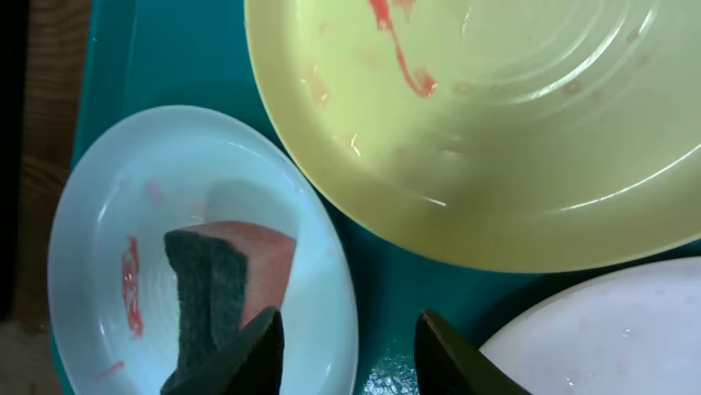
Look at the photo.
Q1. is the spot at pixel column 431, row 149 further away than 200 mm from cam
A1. No.

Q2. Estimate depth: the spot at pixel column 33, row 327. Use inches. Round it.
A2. Approximately 10 in.

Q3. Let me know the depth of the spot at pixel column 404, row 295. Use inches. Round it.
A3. Approximately 6 in.

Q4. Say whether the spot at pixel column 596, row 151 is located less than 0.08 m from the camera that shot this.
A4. No.

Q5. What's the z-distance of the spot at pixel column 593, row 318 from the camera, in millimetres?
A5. Approximately 121 mm.

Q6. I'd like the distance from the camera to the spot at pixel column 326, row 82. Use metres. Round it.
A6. Approximately 0.15 m.

